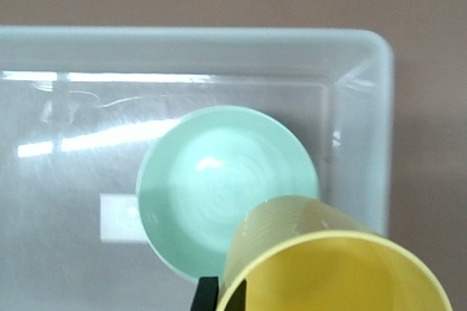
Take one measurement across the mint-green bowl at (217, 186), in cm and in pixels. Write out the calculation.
Actual size ≈ 12.4 cm
Edges: (148, 241), (286, 127)
Size in the image = √((286 − 148)² + (241 − 127)²) = 179 px
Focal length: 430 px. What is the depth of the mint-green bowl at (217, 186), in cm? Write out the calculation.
Distance = focal length × actual size / size in the image = 430 × 12.4 / 179 = 29.8 cm
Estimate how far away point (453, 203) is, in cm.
32.4
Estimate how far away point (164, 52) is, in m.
0.267
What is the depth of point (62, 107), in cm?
32.2
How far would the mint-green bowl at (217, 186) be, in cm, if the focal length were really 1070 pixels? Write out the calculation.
Distance = focal length × actual size / size in the image = 1070 × 12.4 / 179 = 74.1 cm
